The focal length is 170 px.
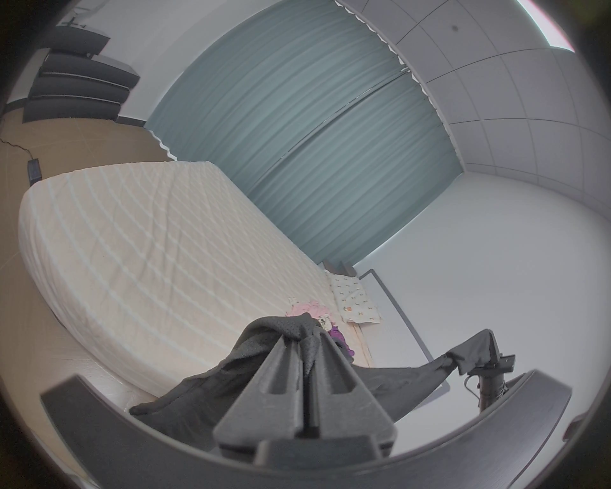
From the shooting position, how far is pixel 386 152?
65.52 inches

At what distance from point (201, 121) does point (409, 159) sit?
248.4 centimetres

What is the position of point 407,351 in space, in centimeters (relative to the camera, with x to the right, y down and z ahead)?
(78.3, 82.2, 99.8)

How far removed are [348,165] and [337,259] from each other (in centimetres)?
121.4

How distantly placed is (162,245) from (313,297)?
0.996 metres

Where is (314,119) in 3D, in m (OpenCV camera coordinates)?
(0.107, -1.321, 1.492)

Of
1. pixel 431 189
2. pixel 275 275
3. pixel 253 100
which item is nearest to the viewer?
pixel 275 275

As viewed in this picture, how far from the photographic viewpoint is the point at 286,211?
190.5cm

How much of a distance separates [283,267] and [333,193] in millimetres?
1140

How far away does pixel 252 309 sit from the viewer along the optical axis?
0.635m

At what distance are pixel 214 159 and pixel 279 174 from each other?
76.3cm

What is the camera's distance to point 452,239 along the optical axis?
1.351 metres

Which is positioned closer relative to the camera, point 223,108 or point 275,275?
point 275,275

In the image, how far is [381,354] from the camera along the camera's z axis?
1124 millimetres

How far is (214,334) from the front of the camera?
42.8 centimetres

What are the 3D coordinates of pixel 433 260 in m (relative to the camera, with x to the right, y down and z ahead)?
(1.290, 0.164, 1.389)

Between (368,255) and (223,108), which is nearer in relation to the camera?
(223,108)

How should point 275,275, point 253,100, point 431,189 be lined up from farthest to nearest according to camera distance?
point 431,189 → point 253,100 → point 275,275

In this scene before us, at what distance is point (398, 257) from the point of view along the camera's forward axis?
176.9 centimetres

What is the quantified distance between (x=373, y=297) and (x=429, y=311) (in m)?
0.597

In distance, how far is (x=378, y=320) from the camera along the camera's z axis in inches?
53.10

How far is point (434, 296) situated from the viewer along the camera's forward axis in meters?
1.150

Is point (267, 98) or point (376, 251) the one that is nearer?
point (267, 98)
